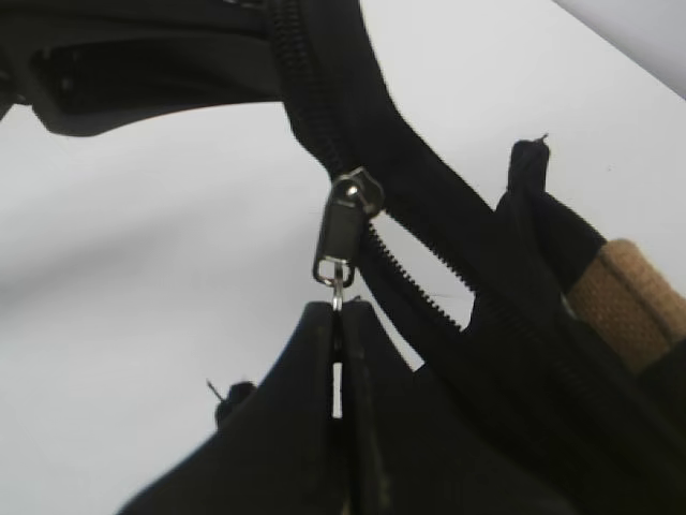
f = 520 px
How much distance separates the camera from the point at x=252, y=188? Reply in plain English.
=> The scene depth at the point at x=252, y=188 is 0.367m.
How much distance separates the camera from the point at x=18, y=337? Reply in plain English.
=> The scene depth at the point at x=18, y=337 is 0.337m.
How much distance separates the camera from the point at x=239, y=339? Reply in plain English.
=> The scene depth at the point at x=239, y=339 is 0.309m.
